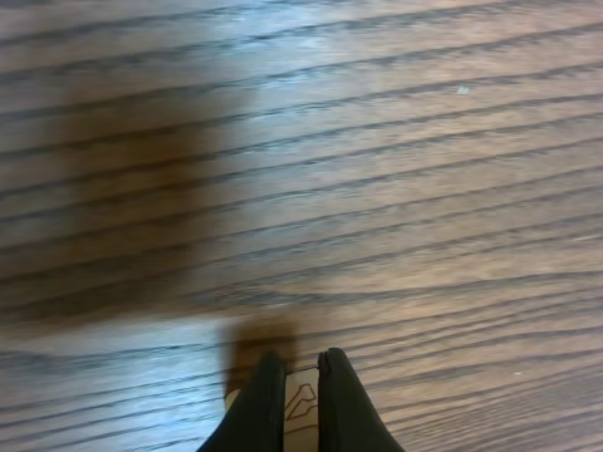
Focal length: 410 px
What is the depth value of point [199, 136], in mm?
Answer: 94mm
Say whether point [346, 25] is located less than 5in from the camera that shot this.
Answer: yes
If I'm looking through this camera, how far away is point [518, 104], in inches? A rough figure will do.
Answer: 5in
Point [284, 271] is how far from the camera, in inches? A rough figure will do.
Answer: 4in
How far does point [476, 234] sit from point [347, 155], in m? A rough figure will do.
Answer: 0.05m
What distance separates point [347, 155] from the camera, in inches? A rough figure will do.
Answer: 4in
